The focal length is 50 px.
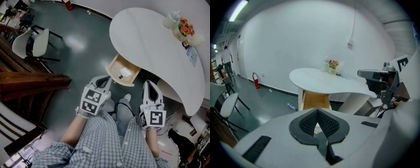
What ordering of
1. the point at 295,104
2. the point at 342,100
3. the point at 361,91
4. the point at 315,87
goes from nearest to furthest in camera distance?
the point at 315,87
the point at 361,91
the point at 295,104
the point at 342,100

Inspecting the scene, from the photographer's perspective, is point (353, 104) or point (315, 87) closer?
point (315, 87)

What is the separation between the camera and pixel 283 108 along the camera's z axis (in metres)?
0.83

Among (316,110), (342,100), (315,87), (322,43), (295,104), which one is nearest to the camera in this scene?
(316,110)

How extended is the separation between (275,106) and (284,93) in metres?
0.39

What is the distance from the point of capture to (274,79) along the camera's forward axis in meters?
0.95

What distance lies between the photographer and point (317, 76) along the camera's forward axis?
1.630 feet

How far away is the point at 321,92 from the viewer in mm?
292

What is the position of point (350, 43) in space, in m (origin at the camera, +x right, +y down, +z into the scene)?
(0.534, -0.629, 0.559)

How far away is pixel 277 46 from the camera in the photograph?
0.62m

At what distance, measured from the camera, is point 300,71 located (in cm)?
50.1

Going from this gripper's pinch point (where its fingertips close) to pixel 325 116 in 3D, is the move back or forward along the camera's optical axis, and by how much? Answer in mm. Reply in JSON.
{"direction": "back", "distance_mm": 33}

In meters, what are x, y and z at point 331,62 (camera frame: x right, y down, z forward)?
(0.206, -0.295, 0.649)

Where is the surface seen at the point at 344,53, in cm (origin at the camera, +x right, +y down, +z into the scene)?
(45.2, -49.8, 67.1)

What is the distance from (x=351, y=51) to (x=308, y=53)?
712 millimetres

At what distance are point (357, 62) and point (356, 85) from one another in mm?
490

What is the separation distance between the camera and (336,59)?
73.1cm

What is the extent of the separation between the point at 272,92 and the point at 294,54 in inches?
43.79

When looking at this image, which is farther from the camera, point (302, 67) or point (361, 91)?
point (302, 67)

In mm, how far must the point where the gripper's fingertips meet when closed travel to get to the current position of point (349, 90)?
410

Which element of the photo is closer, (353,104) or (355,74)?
(353,104)

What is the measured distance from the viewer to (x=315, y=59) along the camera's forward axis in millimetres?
746

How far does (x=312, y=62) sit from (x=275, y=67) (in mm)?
748

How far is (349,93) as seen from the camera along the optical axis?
364 mm

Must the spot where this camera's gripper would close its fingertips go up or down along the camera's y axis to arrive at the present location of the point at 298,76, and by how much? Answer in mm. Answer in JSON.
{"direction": "up", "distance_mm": 112}

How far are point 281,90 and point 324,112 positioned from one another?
1334 millimetres

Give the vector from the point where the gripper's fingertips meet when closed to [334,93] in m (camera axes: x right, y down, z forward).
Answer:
(0.112, 0.009, 0.202)
